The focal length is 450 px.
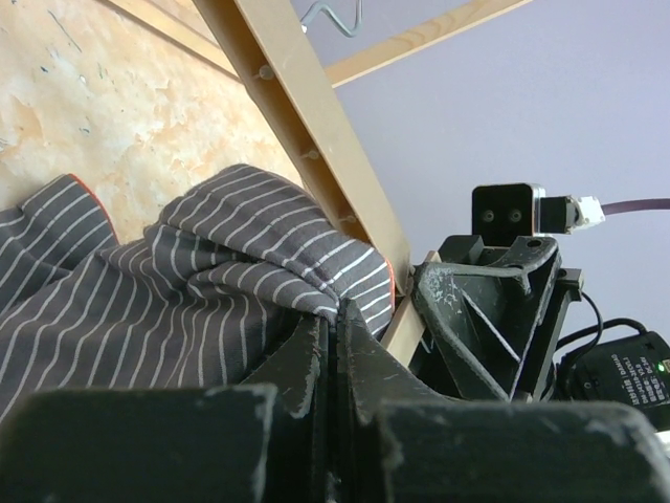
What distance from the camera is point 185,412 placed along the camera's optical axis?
0.03 meters

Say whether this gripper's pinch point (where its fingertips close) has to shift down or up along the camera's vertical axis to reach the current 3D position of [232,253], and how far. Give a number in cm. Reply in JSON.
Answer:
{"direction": "up", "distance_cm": 1.9}

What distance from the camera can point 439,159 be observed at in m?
0.65

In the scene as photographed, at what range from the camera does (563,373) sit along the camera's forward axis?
0.28 m

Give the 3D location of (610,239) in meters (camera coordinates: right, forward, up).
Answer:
(0.386, 0.629, 0.017)

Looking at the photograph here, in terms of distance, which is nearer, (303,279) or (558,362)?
(303,279)

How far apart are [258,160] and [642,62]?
50.9 cm

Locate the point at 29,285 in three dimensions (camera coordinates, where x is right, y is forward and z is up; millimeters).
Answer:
(-122, 178, -14)

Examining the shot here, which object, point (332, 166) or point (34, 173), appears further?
point (34, 173)

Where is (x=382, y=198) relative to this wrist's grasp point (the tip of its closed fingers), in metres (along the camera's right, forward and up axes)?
(0.017, 0.013, 0.038)

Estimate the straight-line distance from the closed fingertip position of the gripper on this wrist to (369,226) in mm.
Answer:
31

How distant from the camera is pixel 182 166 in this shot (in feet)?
1.06

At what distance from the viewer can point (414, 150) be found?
25.78 inches

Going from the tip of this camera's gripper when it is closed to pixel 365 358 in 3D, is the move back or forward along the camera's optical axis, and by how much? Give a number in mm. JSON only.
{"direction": "back", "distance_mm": 56}

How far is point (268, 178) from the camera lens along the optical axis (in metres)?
0.16

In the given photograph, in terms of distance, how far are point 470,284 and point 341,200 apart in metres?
0.08

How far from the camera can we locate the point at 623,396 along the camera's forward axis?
0.26 meters

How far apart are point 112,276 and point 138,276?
0.069ft

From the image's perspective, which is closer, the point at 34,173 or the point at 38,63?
the point at 34,173

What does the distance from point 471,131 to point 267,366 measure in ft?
2.01

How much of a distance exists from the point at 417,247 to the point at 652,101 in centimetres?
36.0

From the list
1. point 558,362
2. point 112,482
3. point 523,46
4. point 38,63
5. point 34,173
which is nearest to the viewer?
point 112,482

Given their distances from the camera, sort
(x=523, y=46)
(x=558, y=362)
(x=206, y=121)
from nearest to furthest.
(x=558, y=362), (x=206, y=121), (x=523, y=46)

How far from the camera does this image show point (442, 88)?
2.063 feet

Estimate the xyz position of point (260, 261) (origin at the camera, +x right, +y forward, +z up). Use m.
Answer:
(-0.023, 0.141, -0.003)

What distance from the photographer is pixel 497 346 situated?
20.6 centimetres

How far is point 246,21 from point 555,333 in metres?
0.21
